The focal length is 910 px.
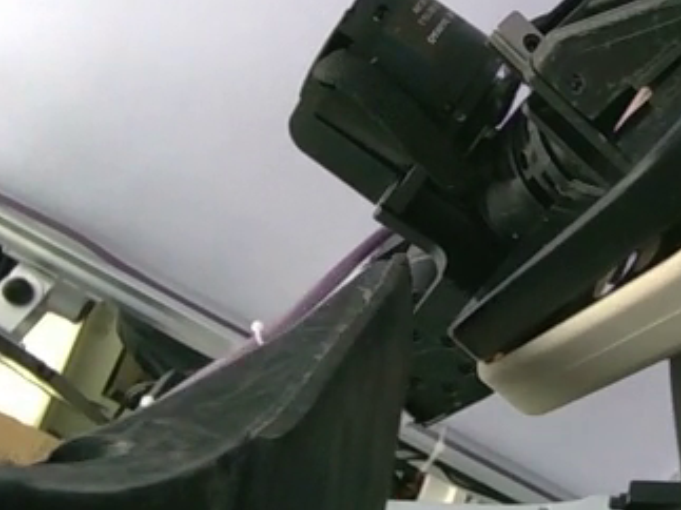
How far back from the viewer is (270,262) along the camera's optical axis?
80.9 cm

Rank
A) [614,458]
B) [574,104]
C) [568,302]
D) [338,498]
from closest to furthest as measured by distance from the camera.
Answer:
[338,498] < [568,302] < [574,104] < [614,458]

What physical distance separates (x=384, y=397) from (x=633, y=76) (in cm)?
10.3

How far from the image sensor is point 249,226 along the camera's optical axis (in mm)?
797

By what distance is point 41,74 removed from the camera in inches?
30.96

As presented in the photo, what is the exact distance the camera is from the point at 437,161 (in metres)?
0.311

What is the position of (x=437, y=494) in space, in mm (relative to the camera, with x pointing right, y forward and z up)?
(88, 827, -212)

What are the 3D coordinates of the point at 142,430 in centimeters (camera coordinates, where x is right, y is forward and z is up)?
(-1.7, 8.8, -1.5)

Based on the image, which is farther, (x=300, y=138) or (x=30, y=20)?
(x=30, y=20)

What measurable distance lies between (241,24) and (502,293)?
608mm

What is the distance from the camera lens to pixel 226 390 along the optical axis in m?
0.098

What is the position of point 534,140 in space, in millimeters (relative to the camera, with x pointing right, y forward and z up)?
(59, 272, 35)

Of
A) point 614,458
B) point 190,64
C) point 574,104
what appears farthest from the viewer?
point 614,458

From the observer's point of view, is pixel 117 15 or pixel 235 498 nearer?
pixel 235 498

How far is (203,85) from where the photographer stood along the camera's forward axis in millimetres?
746

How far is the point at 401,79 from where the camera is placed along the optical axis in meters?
0.301

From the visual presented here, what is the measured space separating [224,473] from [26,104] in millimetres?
785

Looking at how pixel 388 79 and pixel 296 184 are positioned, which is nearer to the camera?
pixel 388 79

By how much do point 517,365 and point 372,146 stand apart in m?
0.193

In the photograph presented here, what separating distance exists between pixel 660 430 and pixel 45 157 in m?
0.571

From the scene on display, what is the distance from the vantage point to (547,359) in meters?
0.129

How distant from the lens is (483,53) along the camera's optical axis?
0.979ft

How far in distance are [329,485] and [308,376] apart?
0.011 metres
